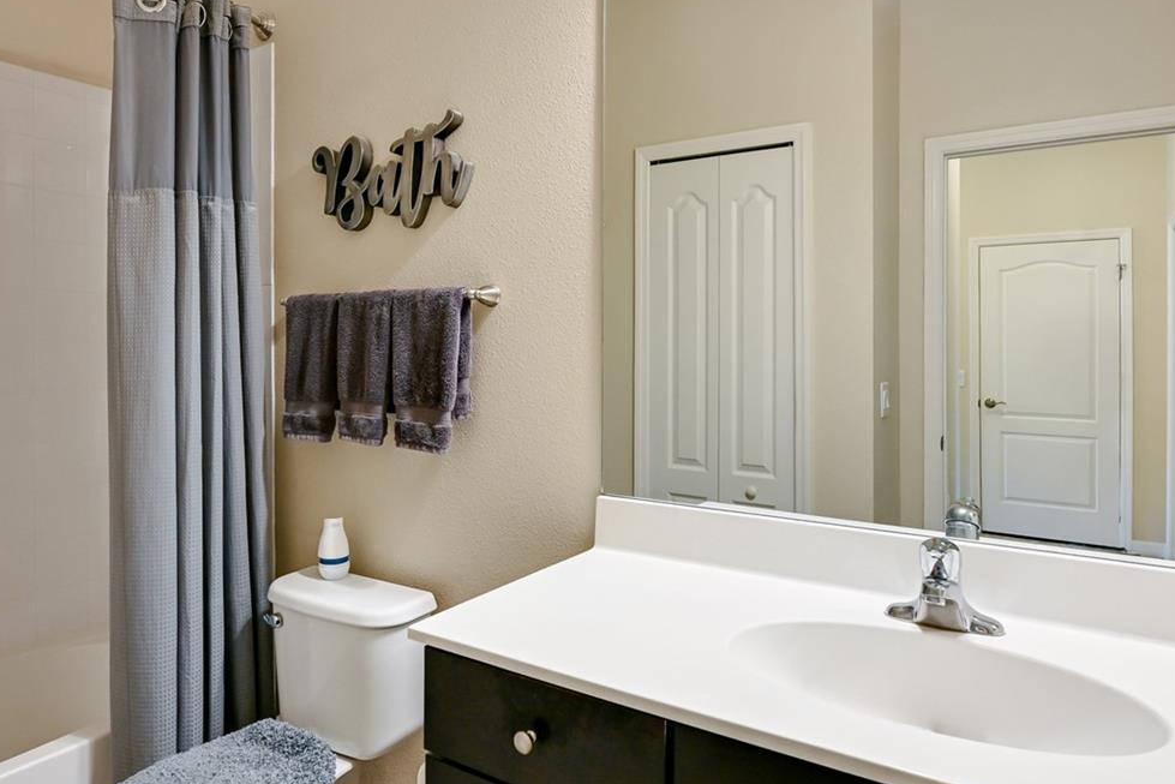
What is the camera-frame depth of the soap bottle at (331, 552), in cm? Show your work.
Edges: (334, 517), (334, 580)
Real size across the view ≈ 15.5 cm
Apparent size = 580 - 517 = 63 px
Focal length ≈ 750 px
Depth = focal length × real size / apparent size = 750 × 15.5 / 63 = 184.5 cm
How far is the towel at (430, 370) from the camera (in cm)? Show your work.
Edges: (430, 288), (428, 452)
Real size across the view ≈ 36.3 cm
Apparent size = √((430 - 428)² + (452 - 288)²) = 164 px
Depth = focal length × real size / apparent size = 750 × 36.3 / 164 = 166.0 cm
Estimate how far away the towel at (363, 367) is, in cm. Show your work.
Edges: (365, 292), (363, 445)
Real size across the view ≈ 36.3 cm
Apparent size = √((365 - 363)² + (445 - 292)²) = 153 px
Depth = focal length × real size / apparent size = 750 × 36.3 / 153 = 177.9 cm
